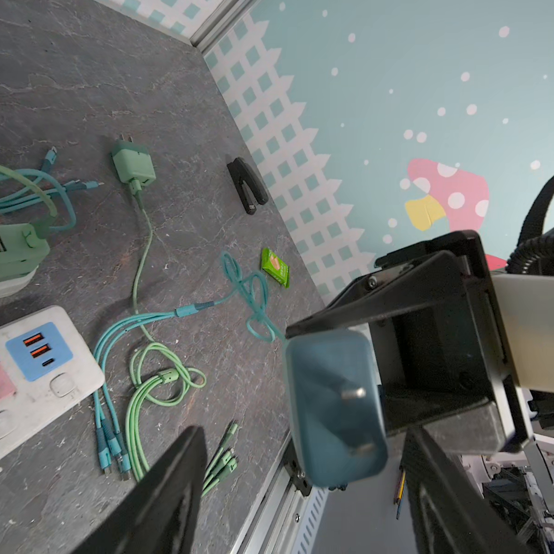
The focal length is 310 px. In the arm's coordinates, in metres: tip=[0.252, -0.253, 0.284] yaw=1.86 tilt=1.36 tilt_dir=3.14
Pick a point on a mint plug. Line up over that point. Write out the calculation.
Mint plug: at (3, 251)
Spot straight below the gripper: (296, 444)
Error right in the picture ≈ -0.086 m
Error up in the picture ≈ 0.124 m
Picture right, in the arm's axes = (cos(yaw), sin(yaw)) = (cos(1.86), sin(1.86)) = (-0.285, 0.958)
Picture up, in the arm's axes = (-sin(yaw), cos(yaw)) = (-0.958, -0.285)
Move = error right × picture right + error up × picture up = -0.086 × (-0.285, 0.958) + 0.124 × (-0.958, -0.285) = (-0.094, -0.118) m
Target = tip + move = (0.252, -0.253) + (-0.094, -0.118) = (0.158, -0.371) m
Distance to move = √((-0.094)² + (-0.118)²) = 0.151 m
Lined up already (within 0.02 m)? 0.151 ≥ 0.02, so no
